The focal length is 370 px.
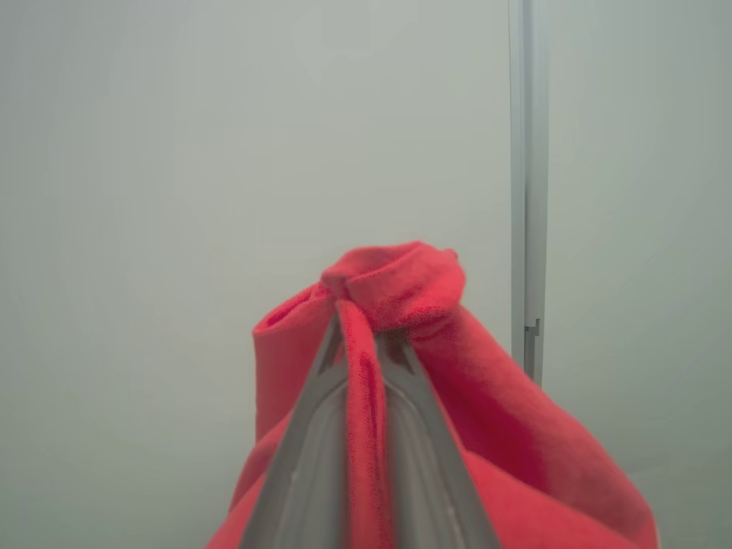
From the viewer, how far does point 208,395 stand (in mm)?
553

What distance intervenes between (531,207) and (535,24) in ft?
0.942

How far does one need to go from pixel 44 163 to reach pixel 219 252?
0.240 m

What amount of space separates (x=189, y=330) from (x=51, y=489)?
311 millimetres

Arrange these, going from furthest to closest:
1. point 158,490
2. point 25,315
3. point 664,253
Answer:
point 664,253, point 158,490, point 25,315

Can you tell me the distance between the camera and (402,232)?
597 millimetres

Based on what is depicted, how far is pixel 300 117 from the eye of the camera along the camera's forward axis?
54.2 centimetres

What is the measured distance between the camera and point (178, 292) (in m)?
0.530

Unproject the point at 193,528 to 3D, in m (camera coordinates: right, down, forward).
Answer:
(-0.274, 0.403, 0.567)

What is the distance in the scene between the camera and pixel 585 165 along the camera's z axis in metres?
0.648

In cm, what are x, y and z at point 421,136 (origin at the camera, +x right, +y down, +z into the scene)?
(8.5, -21.1, 58.5)

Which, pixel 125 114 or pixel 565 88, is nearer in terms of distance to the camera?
pixel 125 114

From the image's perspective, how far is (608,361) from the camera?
0.717 metres

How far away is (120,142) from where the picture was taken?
0.492m

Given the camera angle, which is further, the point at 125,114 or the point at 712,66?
the point at 712,66

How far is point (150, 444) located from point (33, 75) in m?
0.518

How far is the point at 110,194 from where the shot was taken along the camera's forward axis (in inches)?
19.56

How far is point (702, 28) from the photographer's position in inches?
25.18

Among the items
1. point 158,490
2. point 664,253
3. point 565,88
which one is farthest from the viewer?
point 664,253

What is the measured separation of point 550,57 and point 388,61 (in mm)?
270

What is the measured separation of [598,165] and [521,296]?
0.869ft

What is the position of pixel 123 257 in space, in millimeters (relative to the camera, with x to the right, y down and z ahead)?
(-329, -23, 509)

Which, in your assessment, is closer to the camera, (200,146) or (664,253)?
(200,146)
